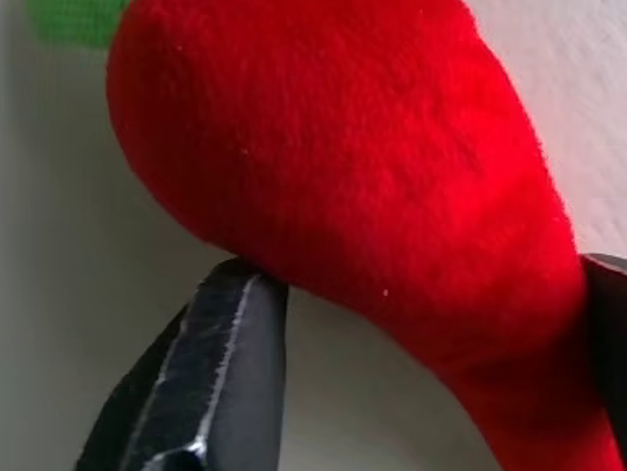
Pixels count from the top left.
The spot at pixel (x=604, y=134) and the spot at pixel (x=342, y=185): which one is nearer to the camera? the spot at pixel (x=342, y=185)
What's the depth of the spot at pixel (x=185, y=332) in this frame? about 73mm
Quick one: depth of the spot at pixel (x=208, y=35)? about 78mm
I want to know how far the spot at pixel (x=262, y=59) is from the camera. about 77mm
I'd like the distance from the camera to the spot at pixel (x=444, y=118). about 76mm
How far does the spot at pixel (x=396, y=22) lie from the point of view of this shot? about 77mm
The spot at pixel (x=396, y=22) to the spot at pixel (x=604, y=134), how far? about 46mm
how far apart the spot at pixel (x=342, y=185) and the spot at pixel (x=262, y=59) about 18mm
